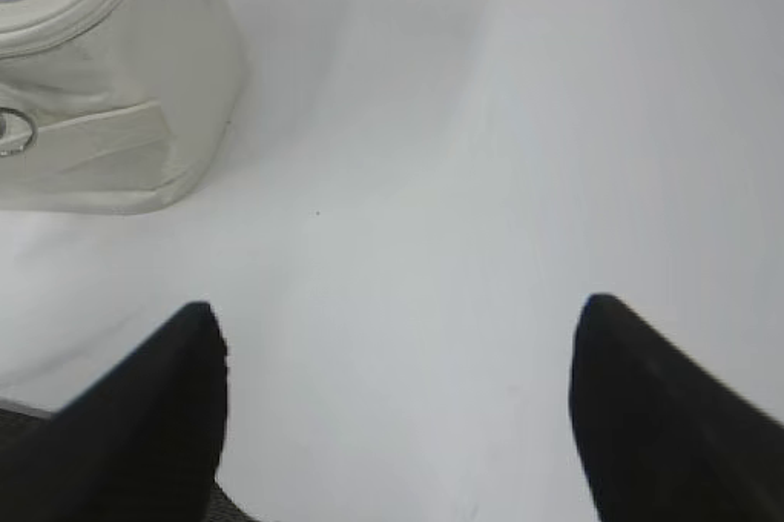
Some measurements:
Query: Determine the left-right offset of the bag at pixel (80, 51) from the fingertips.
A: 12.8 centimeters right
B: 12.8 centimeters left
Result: B
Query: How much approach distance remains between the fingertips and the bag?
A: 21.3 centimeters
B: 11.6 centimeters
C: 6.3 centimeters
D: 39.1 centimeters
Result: A
